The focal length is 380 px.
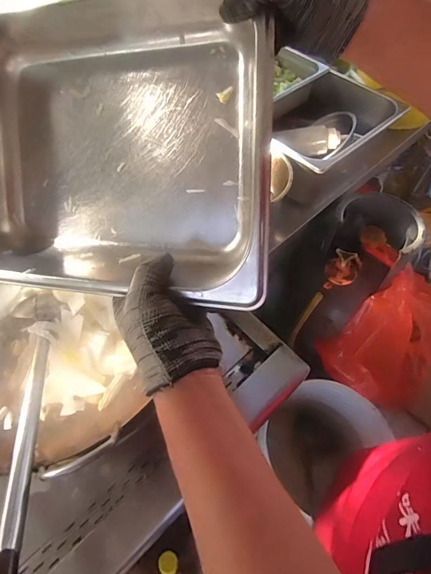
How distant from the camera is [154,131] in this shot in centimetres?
35.4

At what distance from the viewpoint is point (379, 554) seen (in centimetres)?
48.4

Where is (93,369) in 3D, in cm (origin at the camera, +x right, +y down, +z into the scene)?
(-18.4, 11.8, 58.6)

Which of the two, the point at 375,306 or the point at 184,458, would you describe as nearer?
the point at 184,458

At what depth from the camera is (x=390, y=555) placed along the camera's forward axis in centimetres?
46.1

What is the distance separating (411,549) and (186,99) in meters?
0.494

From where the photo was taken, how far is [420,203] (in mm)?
1422

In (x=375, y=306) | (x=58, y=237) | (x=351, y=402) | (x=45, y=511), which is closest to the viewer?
(x=58, y=237)

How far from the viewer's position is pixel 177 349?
29.5 cm

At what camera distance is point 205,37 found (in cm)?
31.0

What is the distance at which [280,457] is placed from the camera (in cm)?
109.5

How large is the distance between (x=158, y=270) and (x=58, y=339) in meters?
0.337

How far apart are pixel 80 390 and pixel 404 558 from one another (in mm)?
422

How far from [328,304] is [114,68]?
2.569ft

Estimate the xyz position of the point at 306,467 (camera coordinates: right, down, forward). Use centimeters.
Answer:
(23.0, 45.4, 109.7)

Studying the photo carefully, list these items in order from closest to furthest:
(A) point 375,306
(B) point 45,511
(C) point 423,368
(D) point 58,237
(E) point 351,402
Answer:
(D) point 58,237, (B) point 45,511, (A) point 375,306, (E) point 351,402, (C) point 423,368

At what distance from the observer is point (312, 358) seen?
41.07 inches

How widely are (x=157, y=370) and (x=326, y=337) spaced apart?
770 millimetres

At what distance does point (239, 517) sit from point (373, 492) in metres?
0.346

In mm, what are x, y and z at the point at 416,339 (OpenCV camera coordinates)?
(535, 129, 1096)

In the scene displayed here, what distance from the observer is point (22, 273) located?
36.2cm

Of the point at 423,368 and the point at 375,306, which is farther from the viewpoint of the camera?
the point at 423,368

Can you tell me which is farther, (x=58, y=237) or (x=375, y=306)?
(x=375, y=306)
